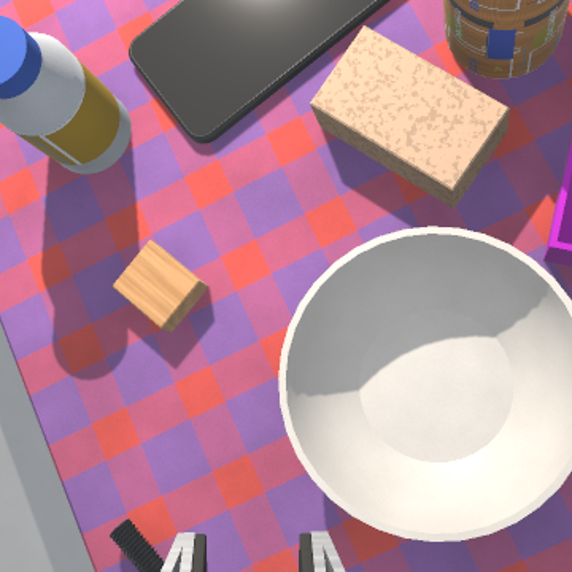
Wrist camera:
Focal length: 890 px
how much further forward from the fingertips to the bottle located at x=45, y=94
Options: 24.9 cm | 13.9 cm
24.9 cm
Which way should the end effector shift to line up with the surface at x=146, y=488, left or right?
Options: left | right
left
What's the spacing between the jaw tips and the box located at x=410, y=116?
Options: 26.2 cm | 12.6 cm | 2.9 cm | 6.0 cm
26.2 cm
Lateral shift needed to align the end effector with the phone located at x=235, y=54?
0.8 cm left
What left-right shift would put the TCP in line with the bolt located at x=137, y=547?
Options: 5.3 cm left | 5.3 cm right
5.3 cm left
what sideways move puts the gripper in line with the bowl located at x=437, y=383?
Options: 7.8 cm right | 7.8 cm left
7.8 cm right
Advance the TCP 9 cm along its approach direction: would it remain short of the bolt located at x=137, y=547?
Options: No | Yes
Yes
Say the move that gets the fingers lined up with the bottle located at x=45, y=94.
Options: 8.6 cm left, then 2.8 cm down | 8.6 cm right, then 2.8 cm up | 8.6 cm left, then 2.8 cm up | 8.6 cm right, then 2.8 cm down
8.6 cm left, then 2.8 cm up
